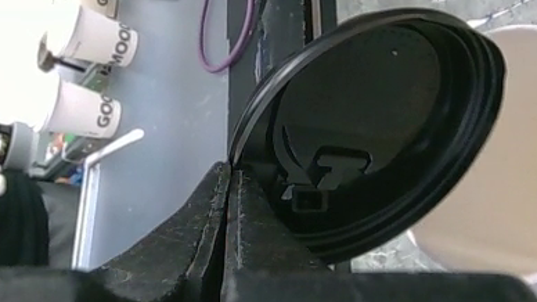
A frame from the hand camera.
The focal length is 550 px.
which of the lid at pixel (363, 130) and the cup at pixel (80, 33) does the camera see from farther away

The cup.

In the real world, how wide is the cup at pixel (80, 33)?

2.9 in.

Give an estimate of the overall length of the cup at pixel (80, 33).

5.3 in.

